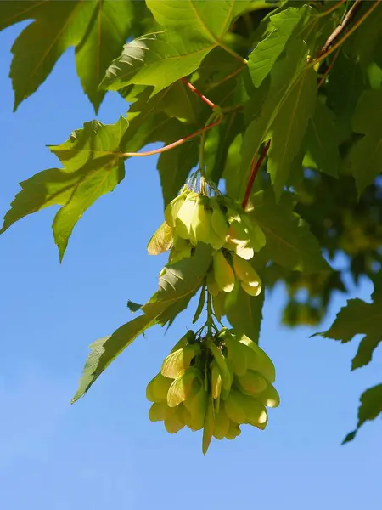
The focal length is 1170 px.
[INFO] the hanging seed bunch near (214, 386) z distance from camera (meters): 0.633
[INFO] distance from the green maple leaf near (283, 114) to the spot at pixel (187, 108) (meters): 0.099
[INFO] the green stem near (203, 144) distance from viewpoint (meters): 0.724
